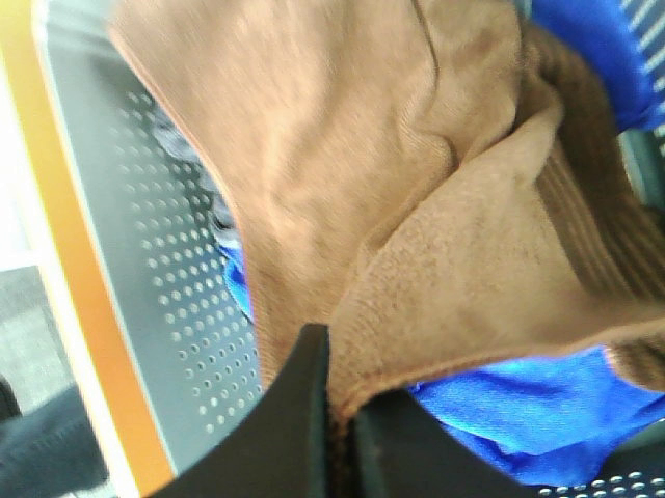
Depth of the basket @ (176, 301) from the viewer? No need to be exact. Roughly 28 centimetres from the viewpoint.
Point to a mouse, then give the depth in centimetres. This image doesn't seem to have a mouse in it.
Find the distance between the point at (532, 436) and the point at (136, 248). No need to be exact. Straight line: 23 centimetres.
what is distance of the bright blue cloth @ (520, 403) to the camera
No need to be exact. 27 centimetres from the camera.
